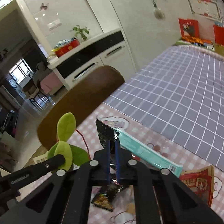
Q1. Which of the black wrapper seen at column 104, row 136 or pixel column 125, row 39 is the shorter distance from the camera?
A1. the black wrapper seen at column 104, row 136

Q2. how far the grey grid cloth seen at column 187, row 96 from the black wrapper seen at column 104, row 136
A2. 276 millimetres

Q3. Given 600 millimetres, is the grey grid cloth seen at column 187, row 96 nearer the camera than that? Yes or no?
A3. yes

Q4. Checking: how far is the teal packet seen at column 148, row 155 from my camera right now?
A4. 124 millimetres

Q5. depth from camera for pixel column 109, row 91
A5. 441 millimetres

